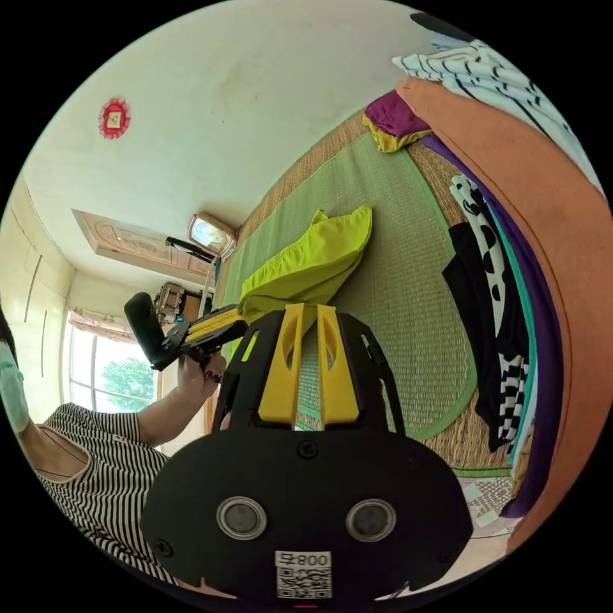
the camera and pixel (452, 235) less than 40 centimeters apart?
Yes
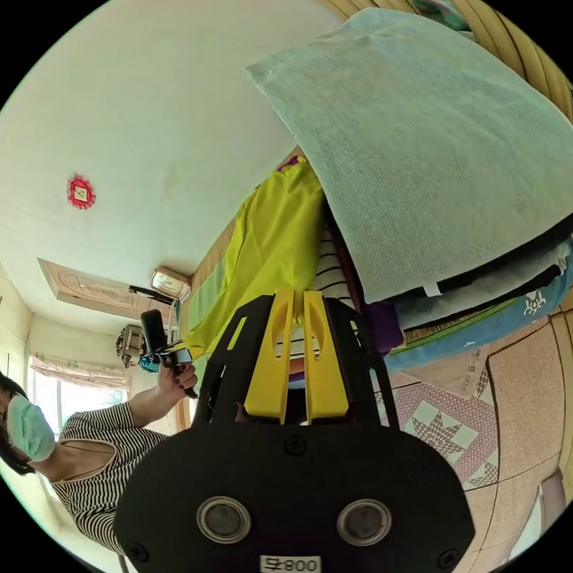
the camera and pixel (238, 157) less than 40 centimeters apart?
No
